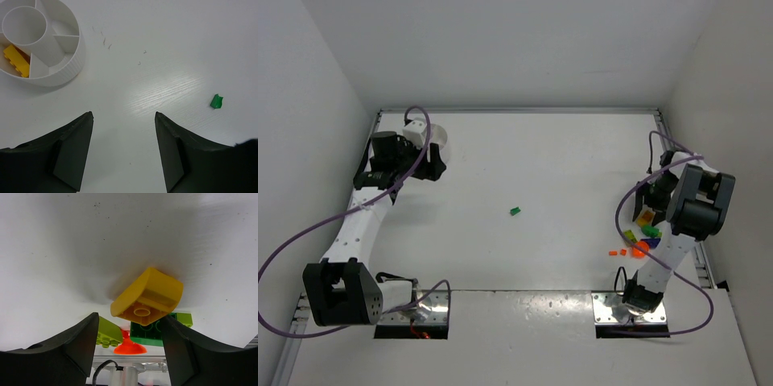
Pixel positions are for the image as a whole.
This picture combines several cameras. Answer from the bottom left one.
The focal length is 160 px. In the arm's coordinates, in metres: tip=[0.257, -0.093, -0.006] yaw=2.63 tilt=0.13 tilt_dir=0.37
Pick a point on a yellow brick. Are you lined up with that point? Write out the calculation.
Yellow brick: at (149, 295)
Spot straight below the gripper: (130, 303)
Gap right in the image ≈ 0.015 m
Gap up in the image ≈ 0.043 m
Image right, in the arm's axes = (cos(yaw), sin(yaw)) = (cos(2.63), sin(2.63)) = (-0.872, 0.490)
Image up, in the arm's axes = (-sin(yaw), cos(yaw)) = (-0.490, -0.872)
Move = gap right × image right + gap up × image up = 0.015 × (-0.872, 0.490) + 0.043 × (-0.490, -0.872) = (-0.034, -0.030) m
Target = tip + move = (0.257, -0.093) + (-0.034, -0.030) = (0.223, -0.123) m
Distance to move = √((-0.034)² + (-0.030)²) = 0.045 m
Lined up (within 0.02 m)? 0.045 ≥ 0.02, so no
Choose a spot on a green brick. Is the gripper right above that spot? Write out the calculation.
Green brick: at (147, 332)
Spot straight below the gripper: (130, 303)
Gap right in the image ≈ 0.018 m
Gap up in the image ≈ -0.016 m
Image right, in the arm's axes = (cos(yaw), sin(yaw)) = (cos(2.63), sin(2.63)) = (-0.872, 0.490)
Image up, in the arm's axes = (-sin(yaw), cos(yaw)) = (-0.490, -0.872)
Move = gap right × image right + gap up × image up = 0.018 × (-0.872, 0.490) + (-0.016) × (-0.490, -0.872) = (-0.008, 0.023) m
Target = tip + move = (0.257, -0.093) + (-0.008, 0.023) = (0.249, -0.070) m
Distance to move = √((-0.008)² + 0.023²) = 0.024 m
Lined up (within 0.02 m)? 0.024 ≥ 0.02, so no
